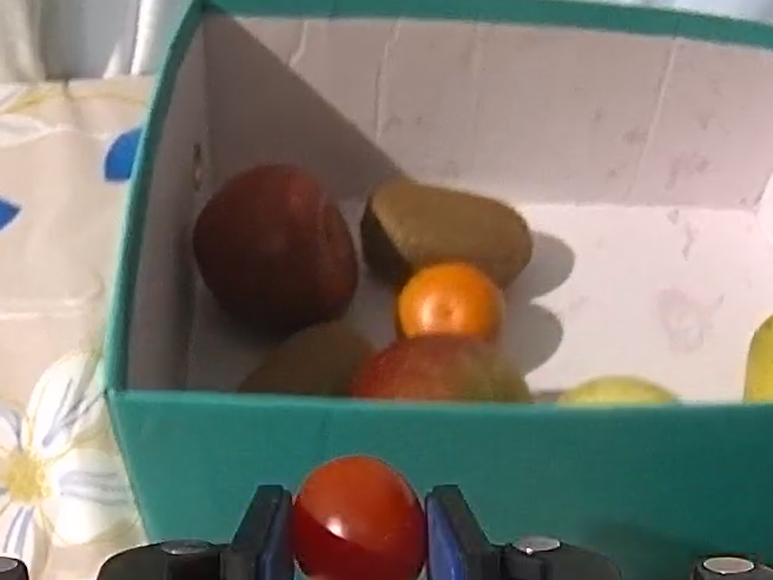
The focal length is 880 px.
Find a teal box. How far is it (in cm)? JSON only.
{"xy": [587, 460], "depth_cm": 20.9}
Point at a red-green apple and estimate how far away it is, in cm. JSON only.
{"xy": [440, 371], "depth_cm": 24.8}
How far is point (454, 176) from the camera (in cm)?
40.3
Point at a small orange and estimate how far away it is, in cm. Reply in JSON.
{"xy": [448, 303], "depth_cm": 31.8}
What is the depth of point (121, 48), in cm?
47.2
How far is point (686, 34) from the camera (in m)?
0.351
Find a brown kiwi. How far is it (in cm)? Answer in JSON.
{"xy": [448, 232], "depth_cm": 34.6}
